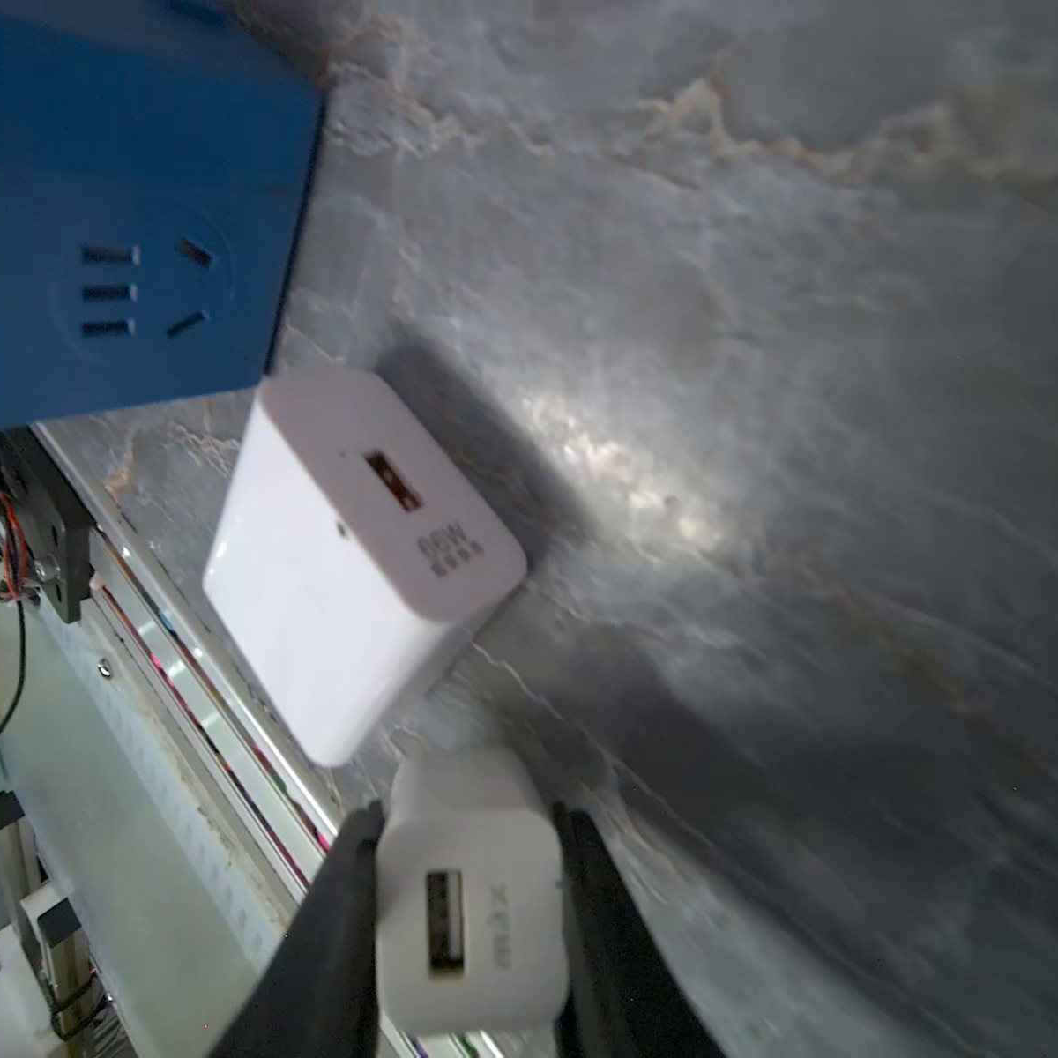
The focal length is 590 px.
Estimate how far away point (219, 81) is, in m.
0.090
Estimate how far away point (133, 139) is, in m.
0.087
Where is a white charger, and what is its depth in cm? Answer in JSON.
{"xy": [364, 560], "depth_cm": 8.5}
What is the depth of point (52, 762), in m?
0.413
